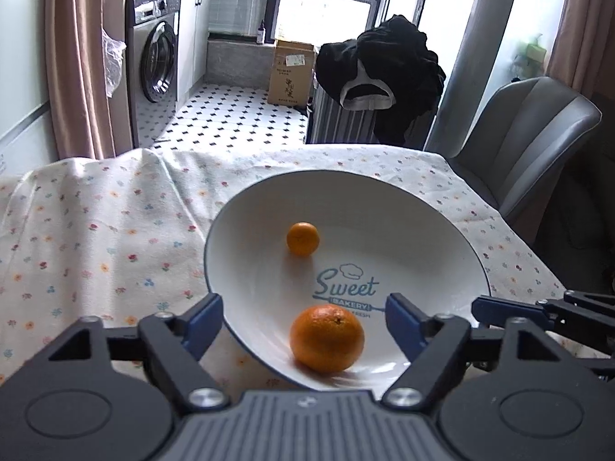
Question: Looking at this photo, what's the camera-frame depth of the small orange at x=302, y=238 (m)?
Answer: around 0.250 meters

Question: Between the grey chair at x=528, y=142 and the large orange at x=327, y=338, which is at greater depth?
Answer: the grey chair

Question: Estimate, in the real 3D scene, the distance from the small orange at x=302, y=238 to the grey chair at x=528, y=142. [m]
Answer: around 0.955 meters

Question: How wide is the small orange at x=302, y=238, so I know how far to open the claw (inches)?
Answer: around 1.0 inches

